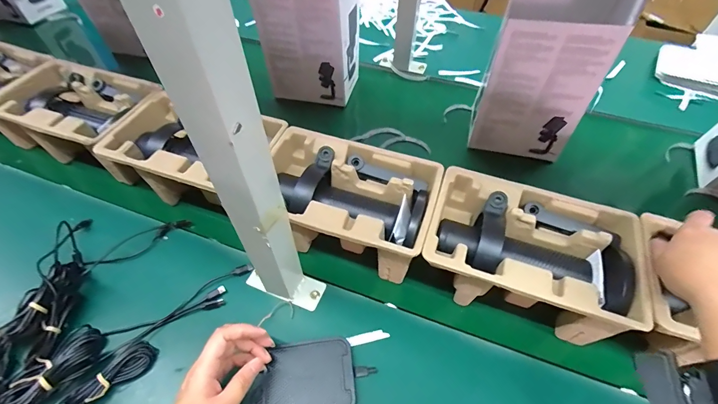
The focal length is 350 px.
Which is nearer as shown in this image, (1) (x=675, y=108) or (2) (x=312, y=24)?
(2) (x=312, y=24)

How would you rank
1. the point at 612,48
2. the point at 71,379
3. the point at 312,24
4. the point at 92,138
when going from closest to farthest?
the point at 71,379, the point at 612,48, the point at 92,138, the point at 312,24

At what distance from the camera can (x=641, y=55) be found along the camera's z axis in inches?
30.93

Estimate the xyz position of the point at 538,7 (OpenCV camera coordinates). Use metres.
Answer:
(0.257, -0.278, 0.498)

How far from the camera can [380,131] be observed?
636 millimetres

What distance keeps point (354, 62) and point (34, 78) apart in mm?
553

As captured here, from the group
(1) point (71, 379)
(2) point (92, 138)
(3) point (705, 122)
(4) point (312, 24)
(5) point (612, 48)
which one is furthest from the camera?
(3) point (705, 122)

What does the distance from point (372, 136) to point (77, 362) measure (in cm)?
51.0

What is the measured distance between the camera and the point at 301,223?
1.303 ft

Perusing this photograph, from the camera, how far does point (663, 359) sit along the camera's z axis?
270 millimetres

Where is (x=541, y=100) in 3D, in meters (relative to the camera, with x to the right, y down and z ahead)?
(0.267, -0.149, 0.510)

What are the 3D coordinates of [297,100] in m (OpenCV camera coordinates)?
(-0.122, -0.202, 0.694)

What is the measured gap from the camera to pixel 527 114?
534 mm

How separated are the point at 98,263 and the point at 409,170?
0.436 m

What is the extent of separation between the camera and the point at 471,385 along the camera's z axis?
41.2 centimetres

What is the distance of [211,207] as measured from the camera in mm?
571

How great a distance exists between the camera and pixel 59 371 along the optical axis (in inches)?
14.74

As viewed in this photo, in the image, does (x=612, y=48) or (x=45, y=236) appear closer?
(x=612, y=48)

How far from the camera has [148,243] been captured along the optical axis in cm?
49.7

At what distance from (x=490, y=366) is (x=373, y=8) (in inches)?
34.93

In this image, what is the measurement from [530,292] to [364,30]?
746 mm

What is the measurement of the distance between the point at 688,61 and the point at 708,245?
70.4 cm

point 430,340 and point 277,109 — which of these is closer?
point 430,340
